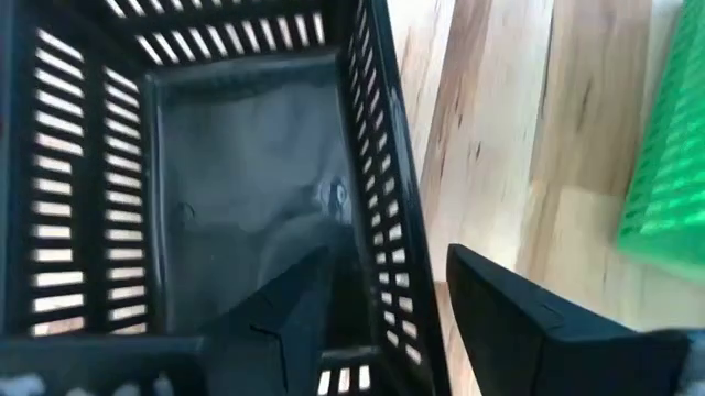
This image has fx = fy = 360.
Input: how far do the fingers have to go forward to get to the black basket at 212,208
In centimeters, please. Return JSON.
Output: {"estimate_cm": 4.7}
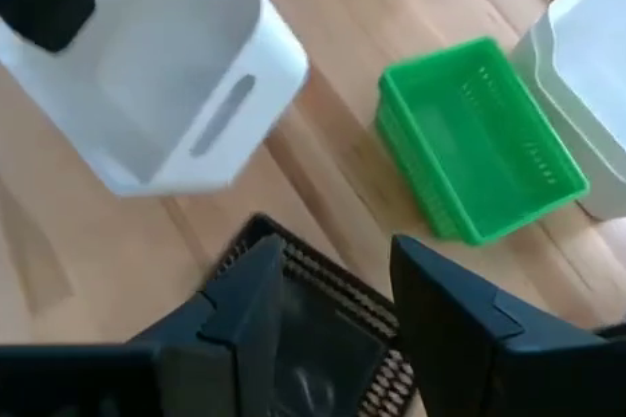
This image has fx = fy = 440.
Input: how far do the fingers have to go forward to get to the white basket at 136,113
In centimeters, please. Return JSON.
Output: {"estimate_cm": 17.5}
